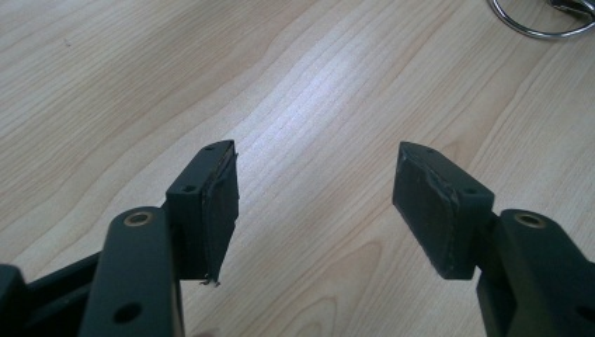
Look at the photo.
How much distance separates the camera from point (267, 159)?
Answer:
~0.168 metres
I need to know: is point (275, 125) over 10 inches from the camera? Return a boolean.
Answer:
false
